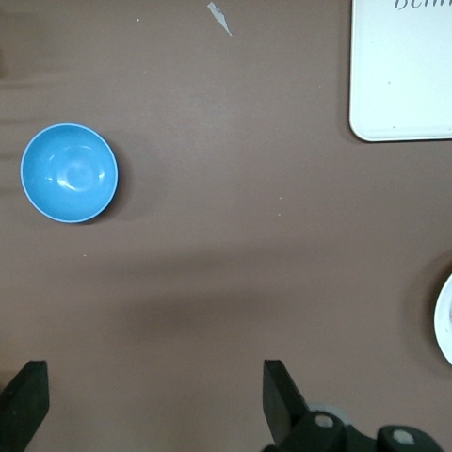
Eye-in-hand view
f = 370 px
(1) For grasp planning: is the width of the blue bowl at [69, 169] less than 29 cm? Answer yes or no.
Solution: yes
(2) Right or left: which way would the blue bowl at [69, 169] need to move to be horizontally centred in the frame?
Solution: right
